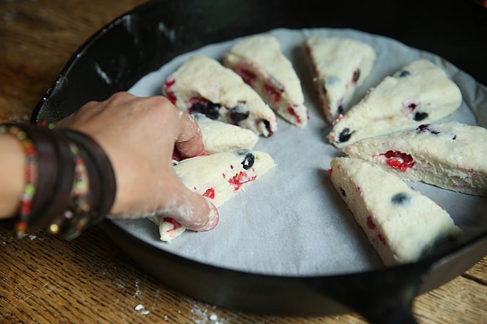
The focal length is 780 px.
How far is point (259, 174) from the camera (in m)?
0.595
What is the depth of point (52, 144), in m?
0.406
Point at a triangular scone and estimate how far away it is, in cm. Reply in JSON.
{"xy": [399, 103], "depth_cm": 62.3}
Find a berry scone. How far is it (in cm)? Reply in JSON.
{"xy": [391, 211], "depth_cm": 52.8}
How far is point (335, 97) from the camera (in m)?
0.638
